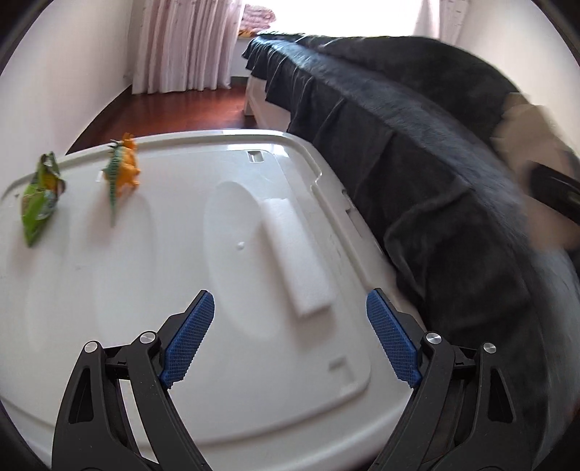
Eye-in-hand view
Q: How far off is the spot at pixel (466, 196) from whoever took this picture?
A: Approx. 14.8 cm
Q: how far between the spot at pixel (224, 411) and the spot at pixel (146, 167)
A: Approx. 28.9 cm
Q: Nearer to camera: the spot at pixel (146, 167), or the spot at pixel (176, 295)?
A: The spot at pixel (176, 295)
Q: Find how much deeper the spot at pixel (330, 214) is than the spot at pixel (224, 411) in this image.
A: Approx. 14.3 cm
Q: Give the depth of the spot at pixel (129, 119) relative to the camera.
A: Approx. 98.5 cm
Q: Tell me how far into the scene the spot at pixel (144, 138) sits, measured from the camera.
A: Approx. 26.8 cm
